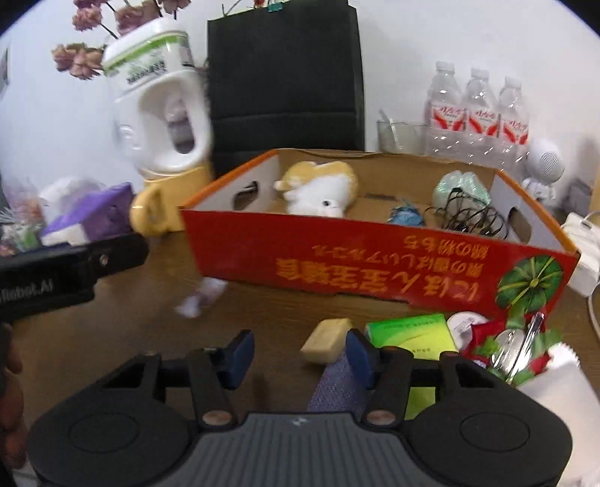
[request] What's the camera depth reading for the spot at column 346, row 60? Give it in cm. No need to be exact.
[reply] 30
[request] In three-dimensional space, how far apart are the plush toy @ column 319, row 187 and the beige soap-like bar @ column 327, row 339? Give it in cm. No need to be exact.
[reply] 19
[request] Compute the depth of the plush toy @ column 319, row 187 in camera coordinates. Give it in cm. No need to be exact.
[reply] 30
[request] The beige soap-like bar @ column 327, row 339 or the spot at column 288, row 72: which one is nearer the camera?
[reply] beige soap-like bar @ column 327, row 339
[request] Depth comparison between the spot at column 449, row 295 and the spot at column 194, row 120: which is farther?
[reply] spot at column 194, row 120
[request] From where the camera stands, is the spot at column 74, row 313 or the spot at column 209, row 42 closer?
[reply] spot at column 74, row 313
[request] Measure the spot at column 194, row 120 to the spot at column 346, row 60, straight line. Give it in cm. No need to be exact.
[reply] 22
